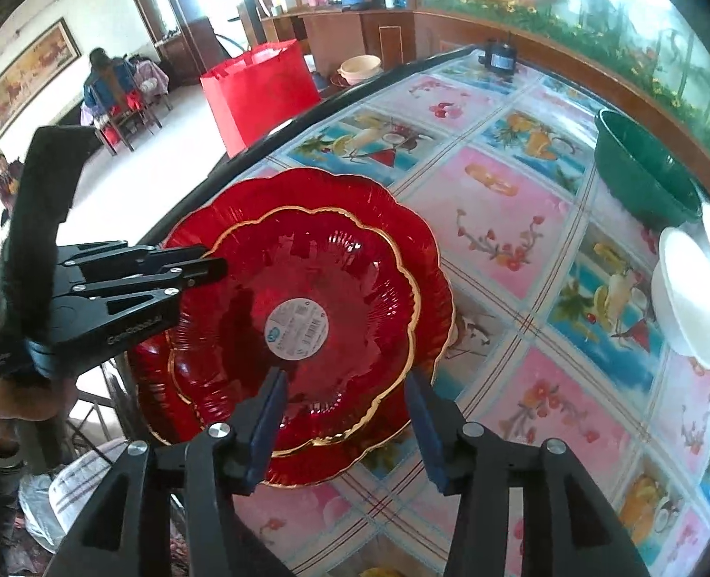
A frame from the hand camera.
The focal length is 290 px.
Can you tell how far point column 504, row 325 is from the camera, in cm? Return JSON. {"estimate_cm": 17.6}
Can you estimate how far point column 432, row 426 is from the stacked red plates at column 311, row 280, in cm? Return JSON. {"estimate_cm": 13.9}
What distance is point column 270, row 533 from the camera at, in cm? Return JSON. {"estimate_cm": 12.6}
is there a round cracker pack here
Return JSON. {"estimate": false}
